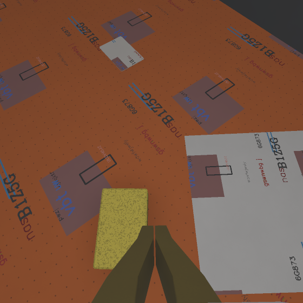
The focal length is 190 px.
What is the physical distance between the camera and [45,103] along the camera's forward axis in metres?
0.345

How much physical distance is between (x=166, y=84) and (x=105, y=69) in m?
0.123

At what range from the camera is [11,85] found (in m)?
0.365

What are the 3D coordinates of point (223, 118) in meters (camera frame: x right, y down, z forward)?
(0.120, -0.055, 0.321)

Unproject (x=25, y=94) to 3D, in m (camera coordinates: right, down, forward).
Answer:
(-0.232, -0.105, 0.355)

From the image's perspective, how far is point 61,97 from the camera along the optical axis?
0.349m

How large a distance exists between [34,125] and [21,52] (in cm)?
19.3

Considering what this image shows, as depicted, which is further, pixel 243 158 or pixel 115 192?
pixel 243 158

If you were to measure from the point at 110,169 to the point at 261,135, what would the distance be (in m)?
0.241

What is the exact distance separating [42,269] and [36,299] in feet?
0.103

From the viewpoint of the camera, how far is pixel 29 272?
9.41 inches

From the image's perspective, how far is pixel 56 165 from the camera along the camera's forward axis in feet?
0.971

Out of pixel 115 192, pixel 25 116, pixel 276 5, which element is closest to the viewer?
pixel 115 192

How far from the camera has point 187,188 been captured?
0.275 m

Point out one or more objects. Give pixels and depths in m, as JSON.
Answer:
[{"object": "card", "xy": [121, 54], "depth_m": 0.388}, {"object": "sponge", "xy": [119, 224], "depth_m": 0.234}]

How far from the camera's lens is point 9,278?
23.7cm

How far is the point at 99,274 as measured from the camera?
0.236 m

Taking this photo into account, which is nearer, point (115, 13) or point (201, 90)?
point (201, 90)
